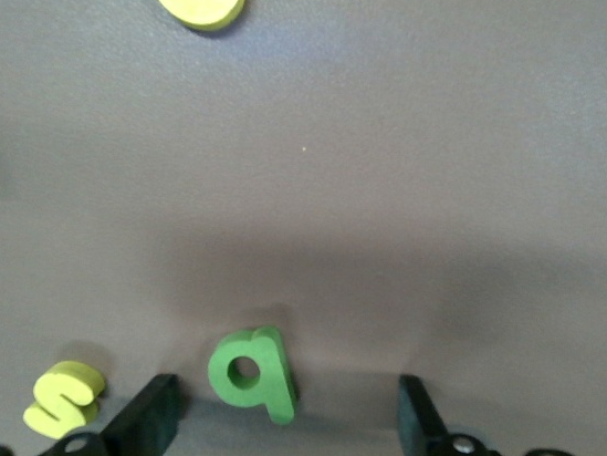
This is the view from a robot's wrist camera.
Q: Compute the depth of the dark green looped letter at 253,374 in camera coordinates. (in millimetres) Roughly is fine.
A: 143
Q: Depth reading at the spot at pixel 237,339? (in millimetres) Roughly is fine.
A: 136
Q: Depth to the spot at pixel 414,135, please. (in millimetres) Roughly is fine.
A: 128
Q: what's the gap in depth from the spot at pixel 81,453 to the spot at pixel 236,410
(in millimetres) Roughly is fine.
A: 43
